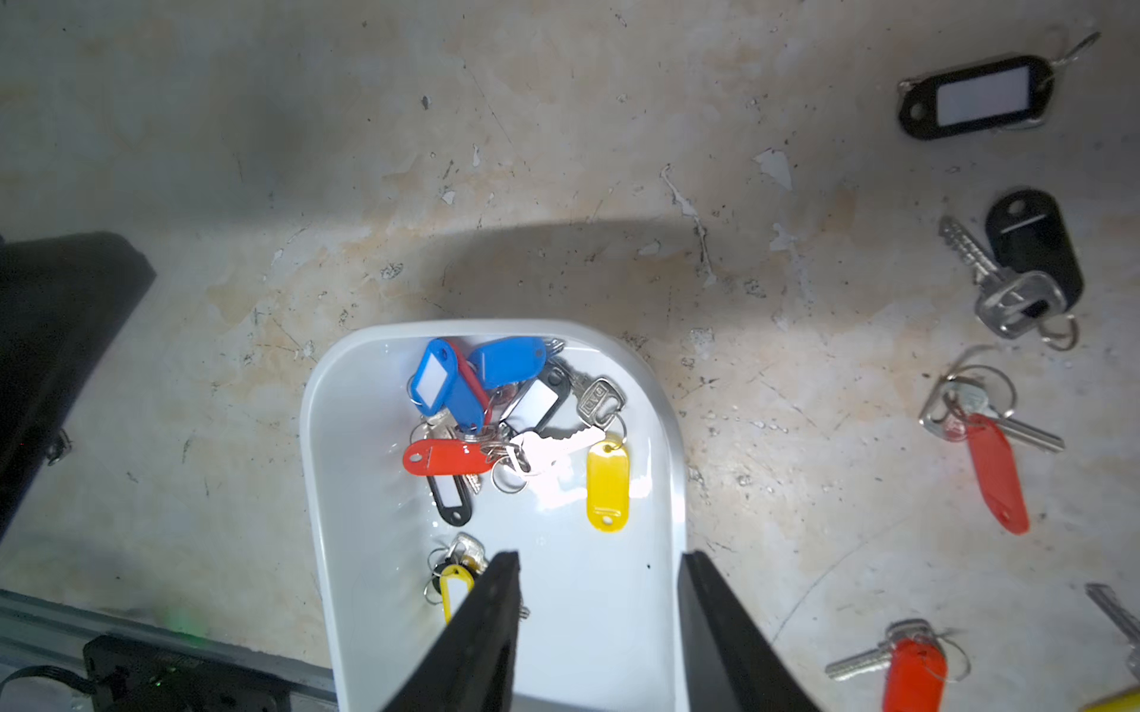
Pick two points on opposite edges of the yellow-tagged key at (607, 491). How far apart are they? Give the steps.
True span ≈ 5.0 cm
Opposite edges: (607, 531), (609, 438)
Span in the image = √((609 - 607)² + (531 - 438)²) = 93 px
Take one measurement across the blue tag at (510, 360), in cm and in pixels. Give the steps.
True span ≈ 4.0 cm
Opposite edges: (474, 370), (546, 352)
Span in the image = √((546 - 474)² + (370 - 352)²) = 74 px
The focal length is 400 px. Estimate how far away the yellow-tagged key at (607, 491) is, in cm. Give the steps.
Depth = focal length · true span / span in the image = 400 · 5.0 / 93 = 21.5 cm
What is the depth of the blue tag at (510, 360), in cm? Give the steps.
Depth = focal length · true span / span in the image = 400 · 4.0 / 74 = 21.6 cm
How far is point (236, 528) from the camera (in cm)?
28.4
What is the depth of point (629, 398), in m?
0.204
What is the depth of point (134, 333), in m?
0.280
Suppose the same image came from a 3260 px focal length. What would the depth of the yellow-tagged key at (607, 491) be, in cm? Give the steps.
Depth = focal length · true span / span in the image = 3260 · 5.0 / 93 = 175.3 cm
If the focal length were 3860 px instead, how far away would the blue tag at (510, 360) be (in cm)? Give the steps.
Depth = focal length · true span / span in the image = 3860 · 4.0 / 74 = 208.6 cm
